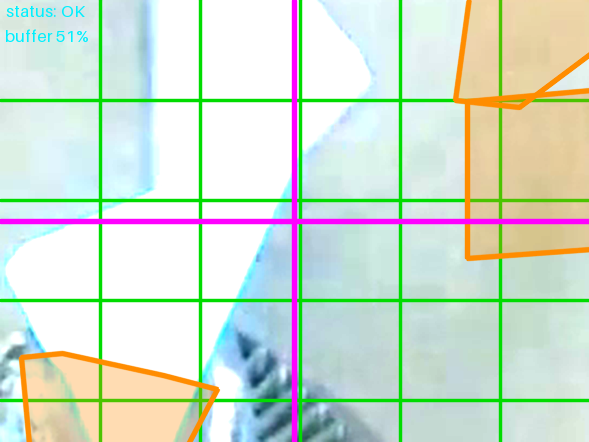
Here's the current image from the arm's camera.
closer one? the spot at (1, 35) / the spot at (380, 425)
the spot at (1, 35)
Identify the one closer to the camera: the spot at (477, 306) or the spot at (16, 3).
the spot at (16, 3)
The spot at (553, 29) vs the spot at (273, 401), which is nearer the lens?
the spot at (273, 401)
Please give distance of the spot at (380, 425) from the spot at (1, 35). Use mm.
around 111 mm
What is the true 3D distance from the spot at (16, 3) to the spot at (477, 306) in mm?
around 112 mm
